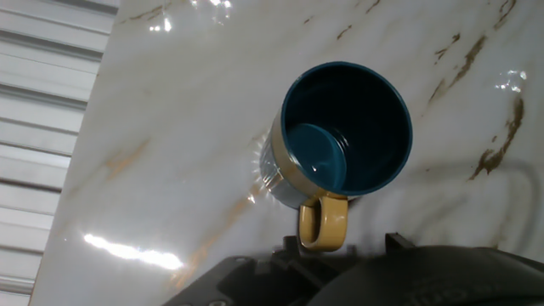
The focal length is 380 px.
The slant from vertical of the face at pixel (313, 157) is 87 degrees.
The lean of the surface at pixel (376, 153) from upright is 4 degrees.
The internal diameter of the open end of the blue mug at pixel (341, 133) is 7.8 cm.
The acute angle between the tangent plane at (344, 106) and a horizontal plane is 87 degrees.
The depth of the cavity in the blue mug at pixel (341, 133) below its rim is 10.4 cm.
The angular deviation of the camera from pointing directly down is 18 degrees.
